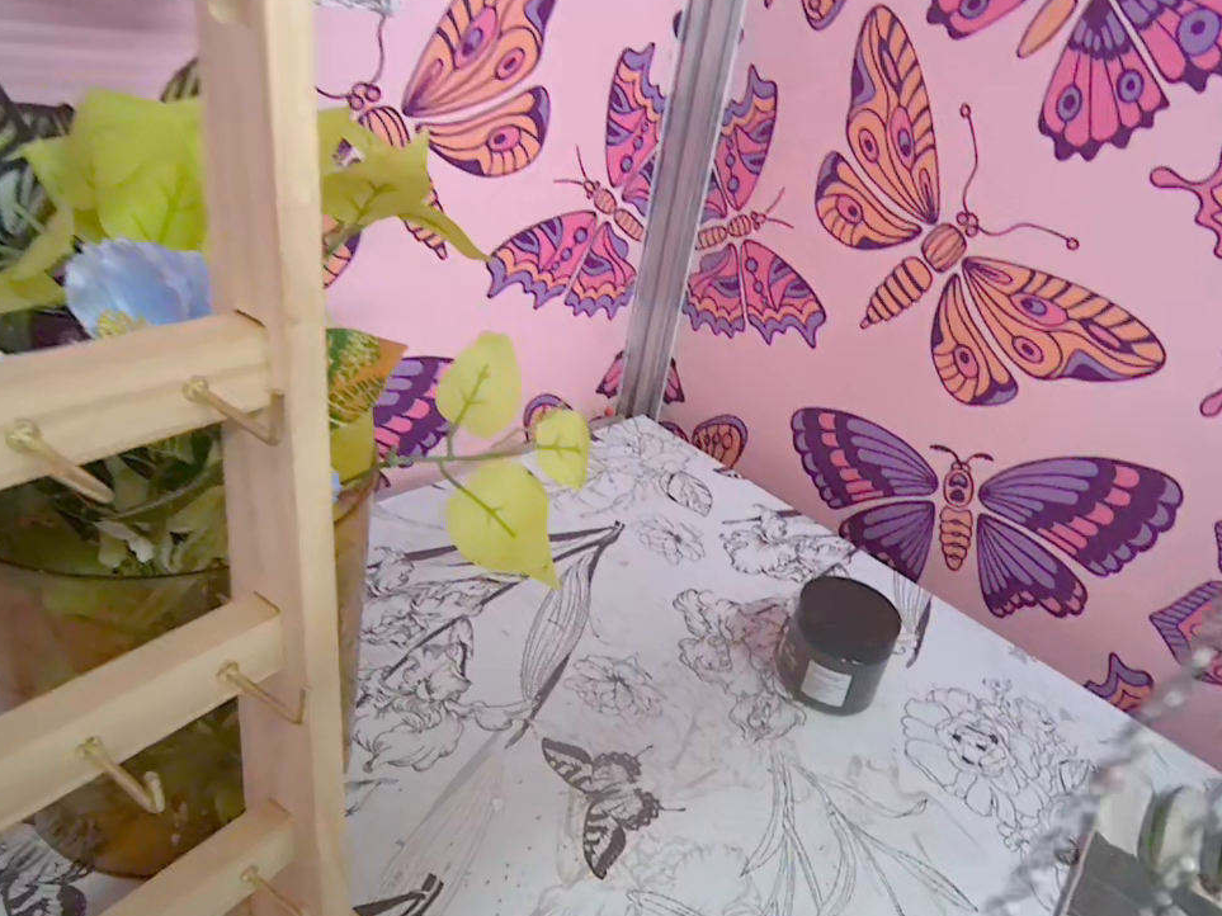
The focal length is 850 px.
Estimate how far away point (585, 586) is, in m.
0.63
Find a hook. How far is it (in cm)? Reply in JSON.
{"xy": [275, 409], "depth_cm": 23.4}
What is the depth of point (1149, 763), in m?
0.60
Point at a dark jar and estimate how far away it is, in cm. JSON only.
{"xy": [841, 631], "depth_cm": 55.5}
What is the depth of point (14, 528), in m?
0.31
